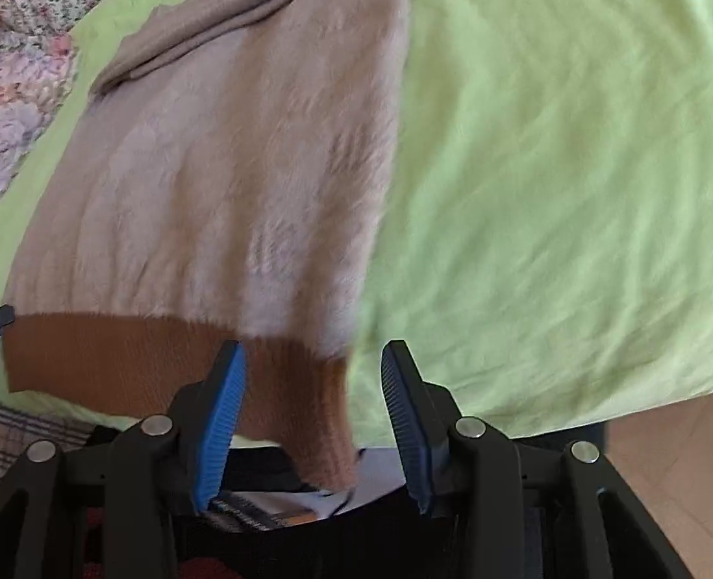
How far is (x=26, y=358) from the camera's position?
253mm

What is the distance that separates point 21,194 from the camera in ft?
1.625

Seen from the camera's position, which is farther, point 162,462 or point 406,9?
point 406,9

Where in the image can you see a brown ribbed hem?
(108, 359)

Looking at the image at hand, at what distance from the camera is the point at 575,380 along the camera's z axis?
0.119 m

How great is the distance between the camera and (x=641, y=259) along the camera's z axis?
10.6 cm

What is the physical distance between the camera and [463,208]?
126 millimetres

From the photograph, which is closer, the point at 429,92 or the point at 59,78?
the point at 429,92

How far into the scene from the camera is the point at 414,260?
129mm

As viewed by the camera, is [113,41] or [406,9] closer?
[406,9]

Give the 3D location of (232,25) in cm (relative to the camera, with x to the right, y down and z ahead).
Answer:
(-11.8, -26.0, 31.6)

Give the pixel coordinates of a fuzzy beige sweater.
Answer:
[237, 132]

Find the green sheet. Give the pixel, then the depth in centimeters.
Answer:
[607,112], 11.5 centimeters

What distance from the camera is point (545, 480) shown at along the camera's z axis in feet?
0.231

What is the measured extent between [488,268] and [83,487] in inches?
4.92

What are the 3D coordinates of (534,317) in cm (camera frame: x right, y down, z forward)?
(5.8, 1.0, 11.9)

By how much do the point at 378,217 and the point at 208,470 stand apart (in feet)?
0.307

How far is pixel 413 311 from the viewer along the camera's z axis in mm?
130

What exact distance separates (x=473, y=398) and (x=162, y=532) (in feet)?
0.349

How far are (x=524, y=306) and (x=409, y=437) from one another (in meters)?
0.060
